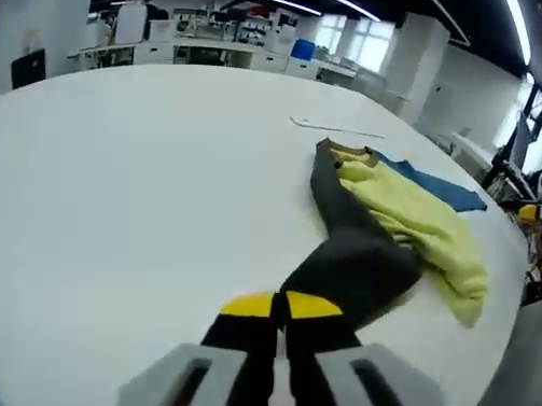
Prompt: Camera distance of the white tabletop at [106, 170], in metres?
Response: 0.232

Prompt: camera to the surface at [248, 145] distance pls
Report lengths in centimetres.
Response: 35.0

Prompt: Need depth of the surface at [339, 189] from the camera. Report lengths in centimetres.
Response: 25.6

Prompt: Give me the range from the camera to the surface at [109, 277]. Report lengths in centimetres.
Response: 14.6

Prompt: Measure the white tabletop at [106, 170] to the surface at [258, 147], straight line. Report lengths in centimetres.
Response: 23.2

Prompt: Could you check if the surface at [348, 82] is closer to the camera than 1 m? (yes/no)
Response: No.

